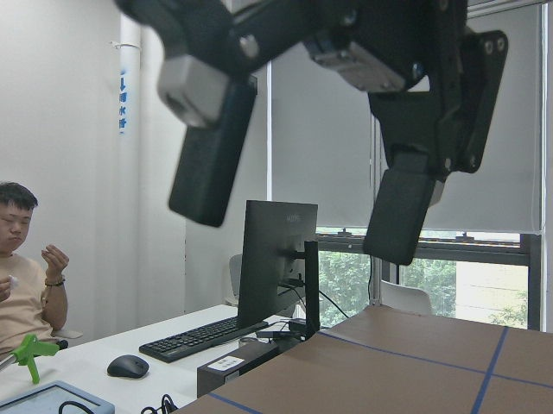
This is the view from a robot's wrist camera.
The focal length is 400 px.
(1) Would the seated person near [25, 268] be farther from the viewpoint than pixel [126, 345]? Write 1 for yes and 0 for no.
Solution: 1
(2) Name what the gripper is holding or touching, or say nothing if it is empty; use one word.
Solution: Nothing
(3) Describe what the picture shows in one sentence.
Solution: Two black gripper fingers hang in front of an office scene with a monitor, keyboard and mouse on a white desk, a brown surface marked with blue lines, and a person sitting at the left near a white wall.
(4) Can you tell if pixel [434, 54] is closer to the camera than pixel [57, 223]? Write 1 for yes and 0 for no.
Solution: 1
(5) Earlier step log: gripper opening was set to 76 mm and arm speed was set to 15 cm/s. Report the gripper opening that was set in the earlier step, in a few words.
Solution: 76 mm
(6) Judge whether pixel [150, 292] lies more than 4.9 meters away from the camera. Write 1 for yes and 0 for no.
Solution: 0
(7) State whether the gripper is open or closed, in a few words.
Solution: It is open.
